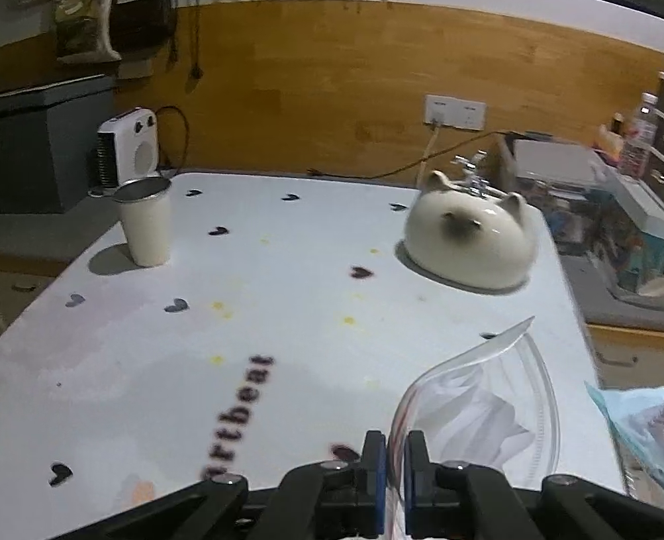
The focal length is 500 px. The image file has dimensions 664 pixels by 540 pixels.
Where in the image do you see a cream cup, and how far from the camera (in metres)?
[145, 222], 0.606 metres

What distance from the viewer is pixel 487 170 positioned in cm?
138.2

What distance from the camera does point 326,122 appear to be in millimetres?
1428

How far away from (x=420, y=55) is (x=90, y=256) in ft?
3.368

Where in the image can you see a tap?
(471,173)

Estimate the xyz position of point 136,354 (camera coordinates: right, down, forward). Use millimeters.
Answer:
(-210, 84, 492)

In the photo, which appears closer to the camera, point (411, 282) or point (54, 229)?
point (411, 282)

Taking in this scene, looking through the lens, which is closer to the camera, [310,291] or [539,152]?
[310,291]

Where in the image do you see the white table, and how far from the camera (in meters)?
(278, 309), 0.561 meters

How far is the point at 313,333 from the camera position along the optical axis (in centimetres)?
52.3

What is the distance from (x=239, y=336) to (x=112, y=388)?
0.148 m

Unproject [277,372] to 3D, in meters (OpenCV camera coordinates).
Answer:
(-0.053, 0.098, 0.470)

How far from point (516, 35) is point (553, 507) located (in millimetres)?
1397

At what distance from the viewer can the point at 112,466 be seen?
0.367 m

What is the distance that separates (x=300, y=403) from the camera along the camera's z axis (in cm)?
43.5

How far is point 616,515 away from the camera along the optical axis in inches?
2.72

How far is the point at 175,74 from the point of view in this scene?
4.708 ft

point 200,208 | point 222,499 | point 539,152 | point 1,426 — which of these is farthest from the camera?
point 539,152

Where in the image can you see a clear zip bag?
[490, 408]

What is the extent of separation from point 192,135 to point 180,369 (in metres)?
1.213

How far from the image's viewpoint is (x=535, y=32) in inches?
46.32
